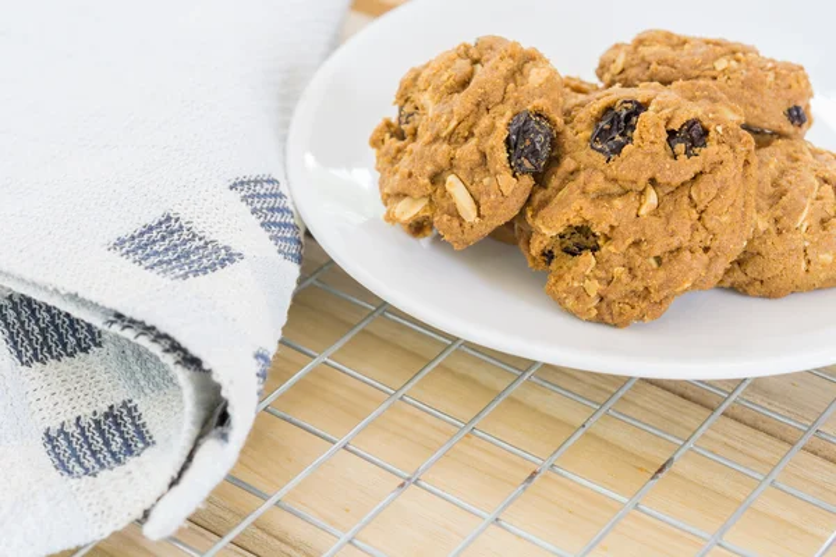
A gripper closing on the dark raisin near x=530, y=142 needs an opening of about 0.010m.
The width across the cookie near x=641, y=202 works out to 0.060m.
